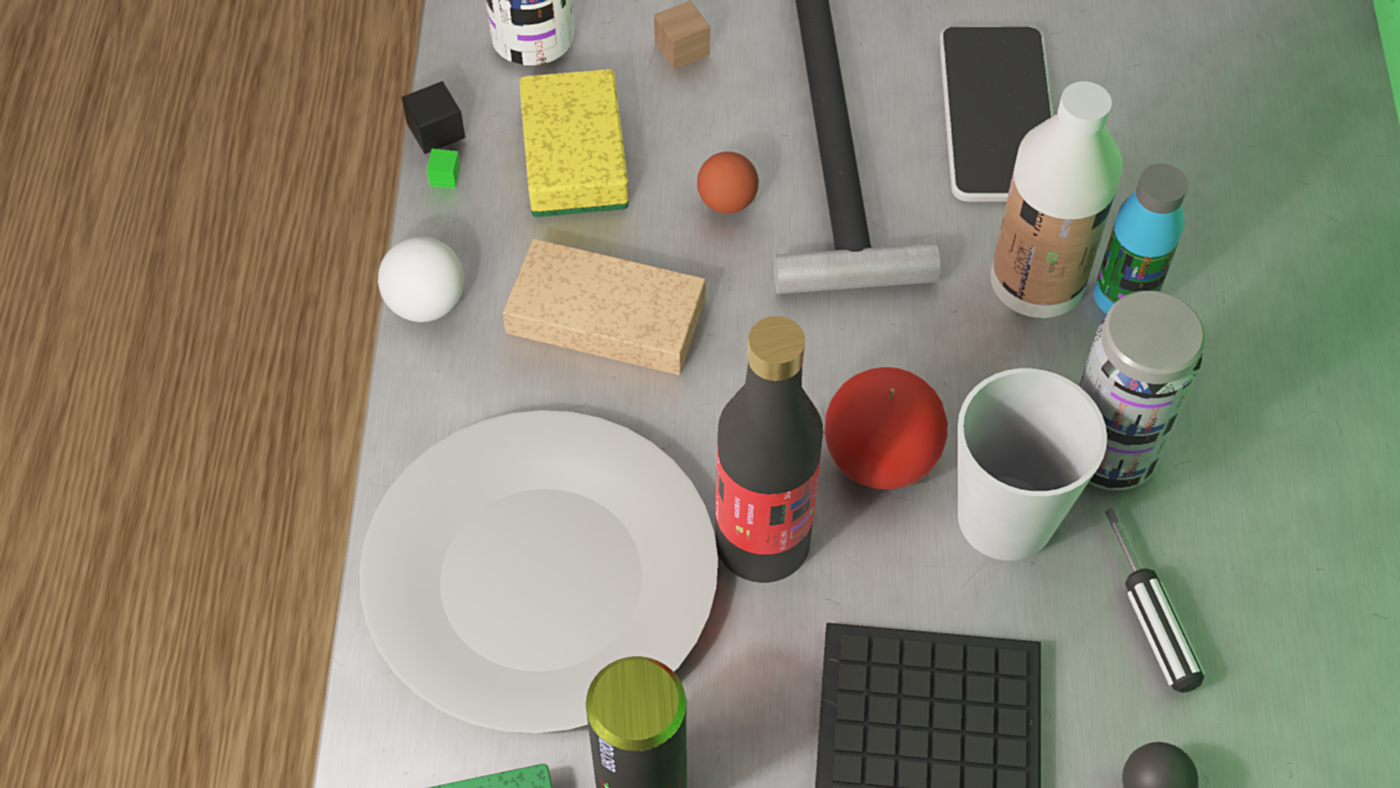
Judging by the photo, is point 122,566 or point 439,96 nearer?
point 439,96

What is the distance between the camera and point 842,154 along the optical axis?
131.3 centimetres

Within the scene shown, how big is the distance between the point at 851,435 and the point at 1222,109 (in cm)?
42.7

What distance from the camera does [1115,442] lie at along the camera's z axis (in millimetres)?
1149

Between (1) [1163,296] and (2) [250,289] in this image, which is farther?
(2) [250,289]

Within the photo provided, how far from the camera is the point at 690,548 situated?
116.1cm

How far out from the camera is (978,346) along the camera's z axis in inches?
49.62

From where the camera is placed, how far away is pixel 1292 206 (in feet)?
4.339

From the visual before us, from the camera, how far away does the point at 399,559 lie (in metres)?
1.160

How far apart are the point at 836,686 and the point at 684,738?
0.139 m

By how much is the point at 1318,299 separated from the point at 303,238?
1342 mm

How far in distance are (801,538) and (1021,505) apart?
13.5 cm

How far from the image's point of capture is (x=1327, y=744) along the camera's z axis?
3.655 ft

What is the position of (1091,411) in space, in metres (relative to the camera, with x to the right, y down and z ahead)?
(0.232, 0.010, 1.111)

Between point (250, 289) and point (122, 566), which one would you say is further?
point (250, 289)

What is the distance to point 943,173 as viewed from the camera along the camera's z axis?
1.337m

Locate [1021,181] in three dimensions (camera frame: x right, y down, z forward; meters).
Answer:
(0.202, -0.134, 1.180)

